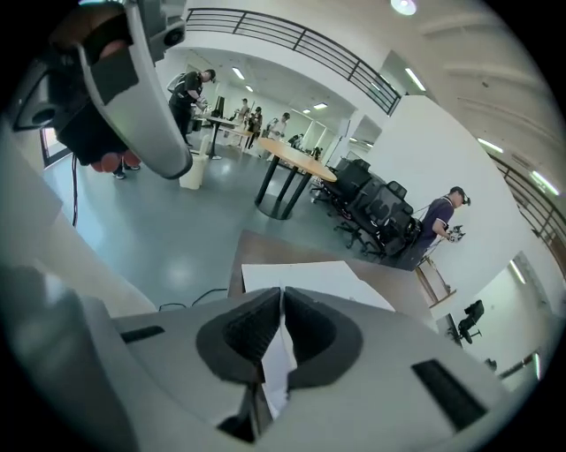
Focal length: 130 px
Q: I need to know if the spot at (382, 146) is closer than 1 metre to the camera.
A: no
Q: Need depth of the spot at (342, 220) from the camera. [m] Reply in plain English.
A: The distance from the camera to the spot at (342, 220) comes out to 2.59 metres.
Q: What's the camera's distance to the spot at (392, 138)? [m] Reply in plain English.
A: Looking through the camera, the spot at (392, 138) is about 2.48 metres away.
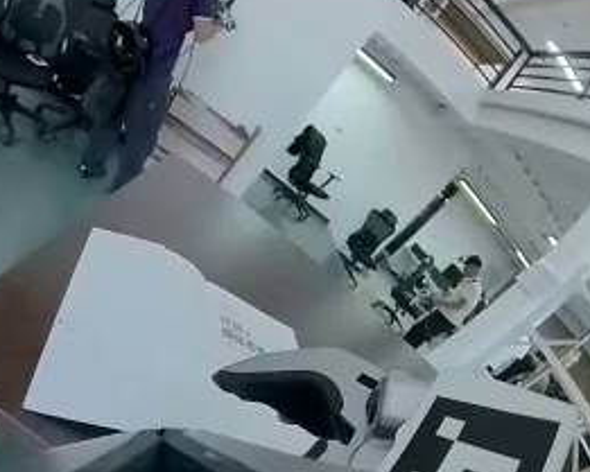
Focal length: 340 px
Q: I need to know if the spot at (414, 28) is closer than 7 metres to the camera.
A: yes
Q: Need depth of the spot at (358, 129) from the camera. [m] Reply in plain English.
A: The distance from the camera to the spot at (358, 129) comes out to 5.48 metres.
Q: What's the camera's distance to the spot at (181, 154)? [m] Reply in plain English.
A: Looking through the camera, the spot at (181, 154) is about 2.63 metres away.
